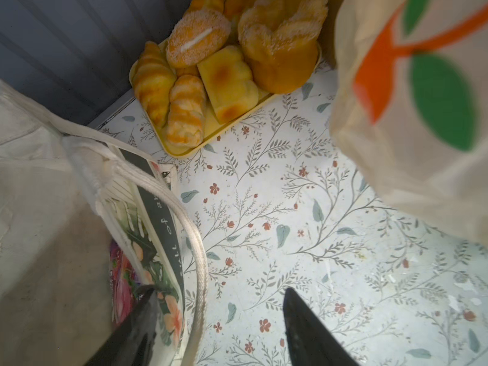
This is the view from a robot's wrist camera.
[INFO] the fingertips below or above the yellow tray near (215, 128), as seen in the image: below
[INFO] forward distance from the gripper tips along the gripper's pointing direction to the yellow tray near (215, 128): 29.9 centimeters
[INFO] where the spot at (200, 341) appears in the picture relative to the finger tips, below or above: below
